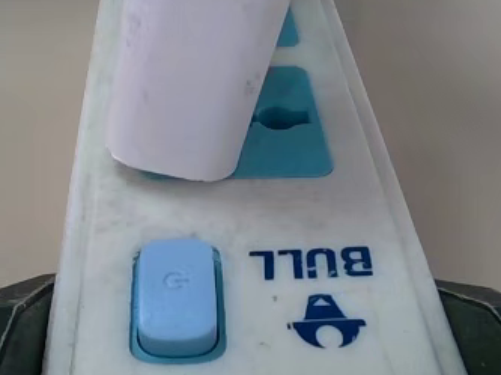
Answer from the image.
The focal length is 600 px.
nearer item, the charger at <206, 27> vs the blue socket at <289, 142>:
charger
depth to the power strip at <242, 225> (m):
0.09
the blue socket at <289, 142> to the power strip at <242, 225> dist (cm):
2
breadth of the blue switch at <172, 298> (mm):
11
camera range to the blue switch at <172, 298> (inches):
3
